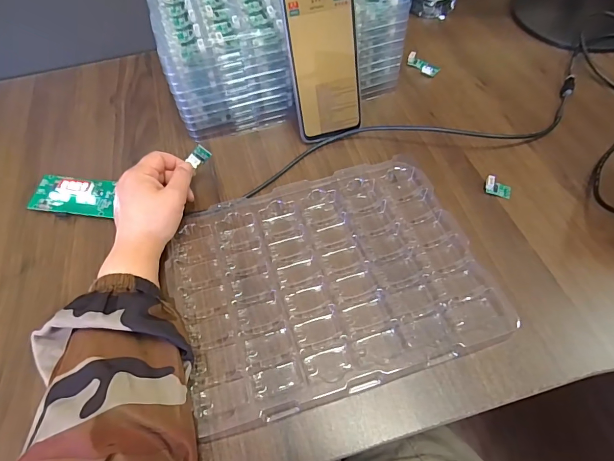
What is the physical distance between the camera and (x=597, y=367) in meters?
0.305

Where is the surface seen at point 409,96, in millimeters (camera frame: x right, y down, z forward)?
(135, -176, 494)

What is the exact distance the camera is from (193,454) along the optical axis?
0.259 metres

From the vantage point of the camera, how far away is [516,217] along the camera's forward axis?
388 mm

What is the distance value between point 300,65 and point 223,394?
33.3 cm

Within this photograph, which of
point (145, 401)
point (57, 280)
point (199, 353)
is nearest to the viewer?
point (145, 401)

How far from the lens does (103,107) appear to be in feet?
1.644

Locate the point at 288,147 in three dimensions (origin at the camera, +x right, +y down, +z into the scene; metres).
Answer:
(-0.023, -0.101, 0.450)

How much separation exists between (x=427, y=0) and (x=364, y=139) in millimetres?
294

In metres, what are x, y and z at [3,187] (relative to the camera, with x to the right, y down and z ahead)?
(-0.358, -0.051, 0.430)

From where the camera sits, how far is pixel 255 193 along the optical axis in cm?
41.1

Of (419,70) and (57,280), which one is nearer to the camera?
(57,280)

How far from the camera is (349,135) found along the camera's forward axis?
1.489ft

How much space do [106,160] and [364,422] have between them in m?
0.408

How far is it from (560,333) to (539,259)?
0.071m

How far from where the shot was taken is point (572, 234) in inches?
14.47

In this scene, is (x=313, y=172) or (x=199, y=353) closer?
(x=199, y=353)

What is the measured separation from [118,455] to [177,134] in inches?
14.30

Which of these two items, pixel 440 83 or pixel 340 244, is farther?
pixel 440 83

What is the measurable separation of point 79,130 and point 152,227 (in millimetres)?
246

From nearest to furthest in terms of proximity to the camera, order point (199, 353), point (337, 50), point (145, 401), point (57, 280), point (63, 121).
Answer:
1. point (145, 401)
2. point (199, 353)
3. point (57, 280)
4. point (337, 50)
5. point (63, 121)

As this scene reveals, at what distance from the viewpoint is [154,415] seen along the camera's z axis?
0.252 metres

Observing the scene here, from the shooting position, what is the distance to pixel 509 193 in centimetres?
39.9
